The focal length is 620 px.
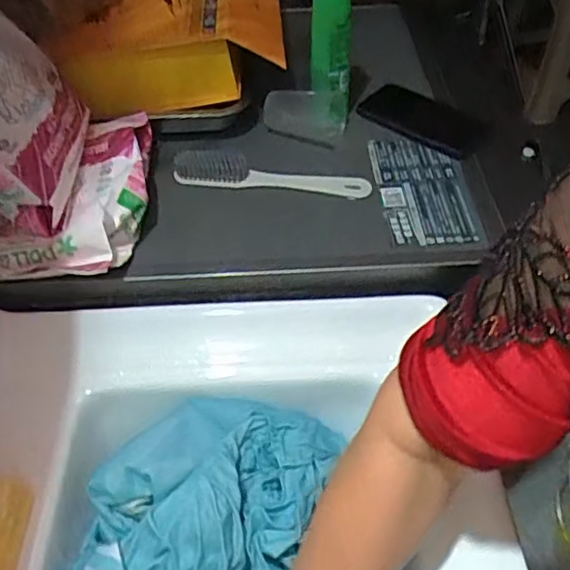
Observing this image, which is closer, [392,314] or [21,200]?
[21,200]

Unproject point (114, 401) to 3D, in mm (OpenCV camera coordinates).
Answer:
(-163, 111, 594)

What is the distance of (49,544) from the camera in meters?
0.559

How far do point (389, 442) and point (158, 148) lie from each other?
0.509 meters

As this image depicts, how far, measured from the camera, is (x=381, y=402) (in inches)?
16.13

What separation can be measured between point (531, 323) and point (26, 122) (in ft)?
1.565

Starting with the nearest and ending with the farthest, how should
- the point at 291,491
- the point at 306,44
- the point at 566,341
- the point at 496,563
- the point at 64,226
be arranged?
the point at 566,341 → the point at 496,563 → the point at 291,491 → the point at 64,226 → the point at 306,44

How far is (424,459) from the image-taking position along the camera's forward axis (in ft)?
1.302

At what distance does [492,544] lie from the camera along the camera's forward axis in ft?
1.557

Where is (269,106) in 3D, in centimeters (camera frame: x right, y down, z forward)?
(-1.9, -22.6, 76.9)

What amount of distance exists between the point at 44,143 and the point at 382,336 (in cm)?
37.0

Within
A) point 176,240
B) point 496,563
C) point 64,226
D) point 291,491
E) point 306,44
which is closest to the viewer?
point 496,563

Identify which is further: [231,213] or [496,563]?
[231,213]

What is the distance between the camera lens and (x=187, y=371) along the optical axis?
61.0 cm

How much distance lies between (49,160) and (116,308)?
15.8 centimetres

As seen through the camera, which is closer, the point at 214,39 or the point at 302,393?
the point at 302,393

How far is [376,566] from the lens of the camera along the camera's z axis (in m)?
0.410

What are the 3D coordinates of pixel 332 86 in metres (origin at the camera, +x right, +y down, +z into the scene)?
(0.060, -0.249, 0.764)

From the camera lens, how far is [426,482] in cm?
40.1

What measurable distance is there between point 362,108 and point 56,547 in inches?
24.45

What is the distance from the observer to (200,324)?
625 mm

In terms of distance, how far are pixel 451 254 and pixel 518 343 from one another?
1.138ft

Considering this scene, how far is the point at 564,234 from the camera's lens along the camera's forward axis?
0.260m
